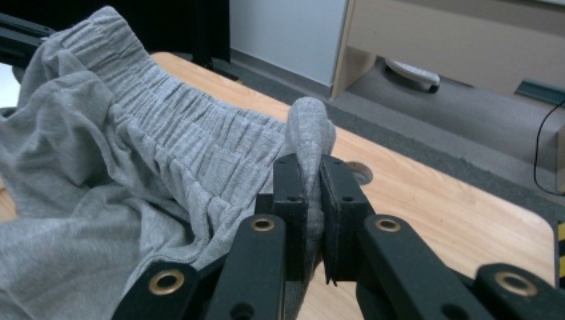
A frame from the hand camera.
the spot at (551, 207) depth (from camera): 119.8 centimeters
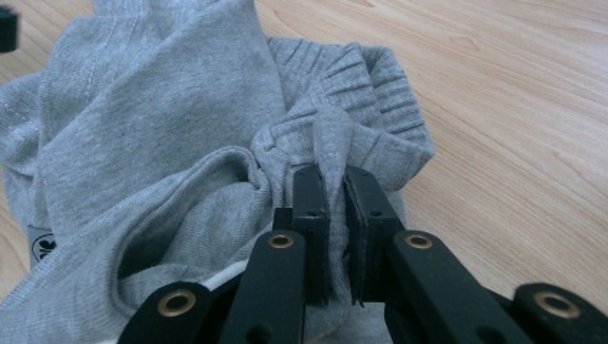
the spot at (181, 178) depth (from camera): 10.8 centimeters
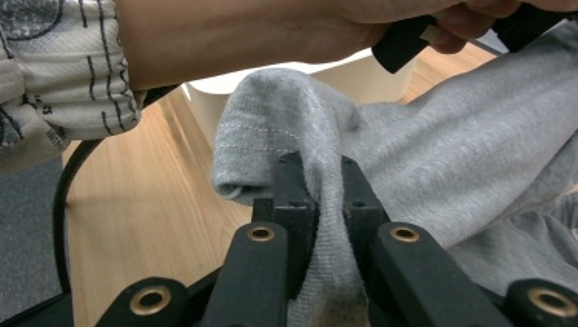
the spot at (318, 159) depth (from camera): 9.2 centimeters
